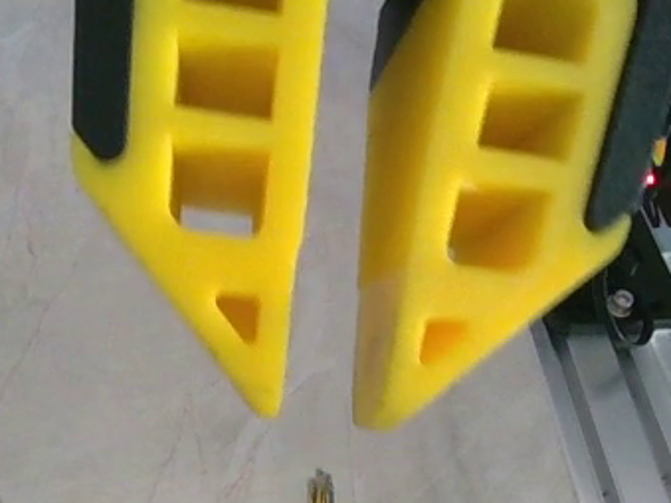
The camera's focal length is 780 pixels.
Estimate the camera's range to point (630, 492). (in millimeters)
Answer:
324 millimeters.
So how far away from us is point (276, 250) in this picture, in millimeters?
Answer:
85 millimeters.
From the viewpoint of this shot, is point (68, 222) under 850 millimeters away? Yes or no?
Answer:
Yes.
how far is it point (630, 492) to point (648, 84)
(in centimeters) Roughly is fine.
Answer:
28 centimeters.
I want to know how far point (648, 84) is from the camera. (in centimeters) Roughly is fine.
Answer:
9 centimeters.
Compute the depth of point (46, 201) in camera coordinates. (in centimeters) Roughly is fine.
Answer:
42 centimeters.
